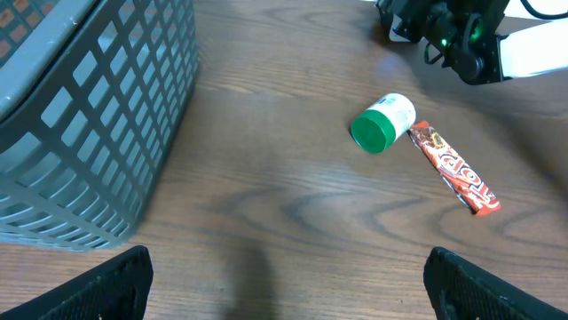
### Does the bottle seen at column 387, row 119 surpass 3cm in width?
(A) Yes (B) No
A

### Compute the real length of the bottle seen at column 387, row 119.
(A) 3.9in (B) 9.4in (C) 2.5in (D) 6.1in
A

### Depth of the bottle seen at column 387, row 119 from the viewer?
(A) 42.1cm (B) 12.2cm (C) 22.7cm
A

